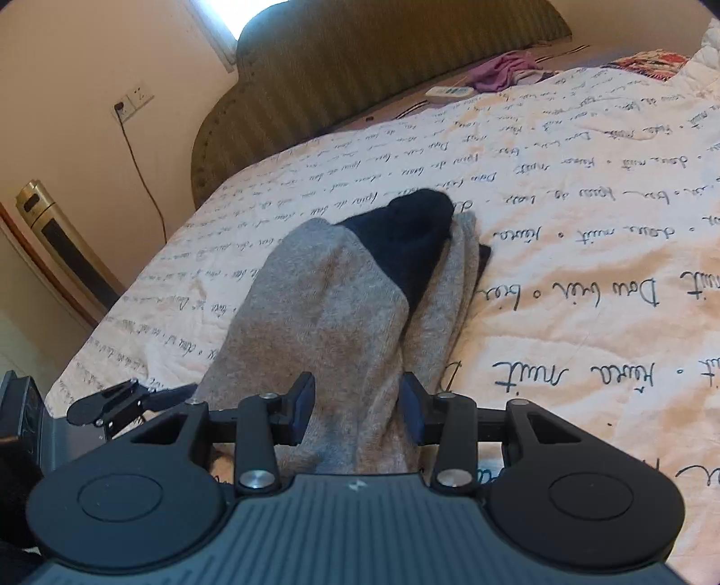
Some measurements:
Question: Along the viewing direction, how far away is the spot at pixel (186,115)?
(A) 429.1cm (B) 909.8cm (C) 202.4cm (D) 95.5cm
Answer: D

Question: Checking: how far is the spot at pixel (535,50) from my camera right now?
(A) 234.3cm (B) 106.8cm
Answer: B

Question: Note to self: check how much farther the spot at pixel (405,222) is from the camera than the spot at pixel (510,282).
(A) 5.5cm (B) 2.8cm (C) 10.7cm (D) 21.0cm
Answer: A

